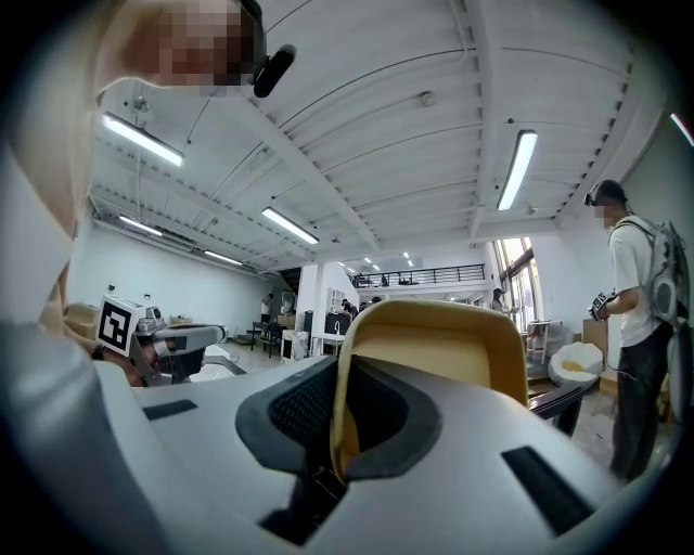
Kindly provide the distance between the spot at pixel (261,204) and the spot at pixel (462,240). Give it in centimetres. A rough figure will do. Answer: approximately 372 cm
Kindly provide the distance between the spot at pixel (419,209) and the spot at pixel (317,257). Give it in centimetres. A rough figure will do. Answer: approximately 282 cm
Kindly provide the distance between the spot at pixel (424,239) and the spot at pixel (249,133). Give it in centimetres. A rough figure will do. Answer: approximately 329 cm
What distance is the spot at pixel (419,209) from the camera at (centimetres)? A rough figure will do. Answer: approximately 244 cm
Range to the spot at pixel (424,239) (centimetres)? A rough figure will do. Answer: approximately 307 cm
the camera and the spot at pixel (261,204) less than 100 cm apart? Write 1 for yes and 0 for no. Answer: 0
